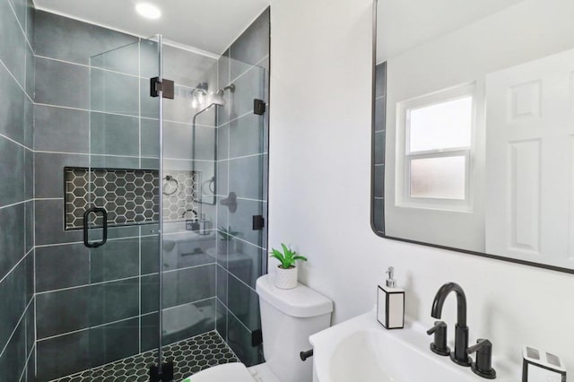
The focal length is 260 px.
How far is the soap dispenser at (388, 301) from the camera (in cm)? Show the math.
Edges: (390, 266), (390, 329)
Actual span ≈ 19.6 cm
Span in the image = 329 − 266 = 63 px
Distance from the camera = focal length × actual span / span in the image = 260 × 19.6 / 63 = 80.9 cm
